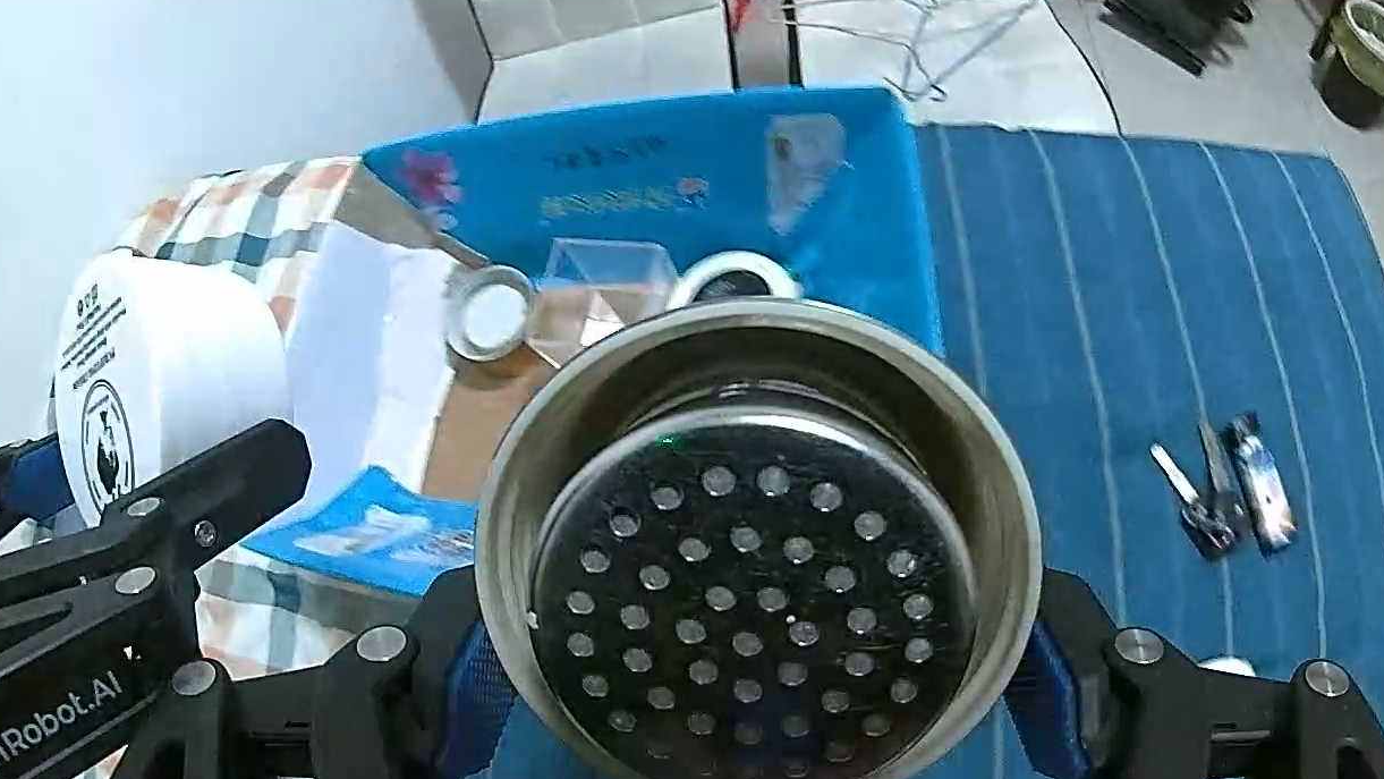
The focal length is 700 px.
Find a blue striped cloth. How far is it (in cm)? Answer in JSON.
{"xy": [1126, 290], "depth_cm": 39.0}
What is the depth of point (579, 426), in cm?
8.2
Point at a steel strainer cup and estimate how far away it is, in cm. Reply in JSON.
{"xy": [761, 535], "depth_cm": 7.1}
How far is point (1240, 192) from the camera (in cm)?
40.6
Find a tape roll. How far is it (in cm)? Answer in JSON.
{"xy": [729, 274], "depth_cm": 39.5}
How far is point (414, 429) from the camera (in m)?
0.40
